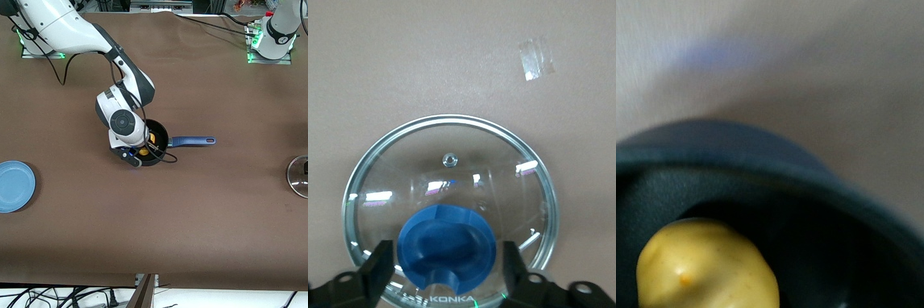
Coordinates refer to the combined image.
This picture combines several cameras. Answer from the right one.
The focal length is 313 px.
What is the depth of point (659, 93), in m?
0.14
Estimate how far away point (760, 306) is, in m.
0.11
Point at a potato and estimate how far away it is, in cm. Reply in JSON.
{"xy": [708, 301], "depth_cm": 10.2}
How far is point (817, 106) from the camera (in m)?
0.13
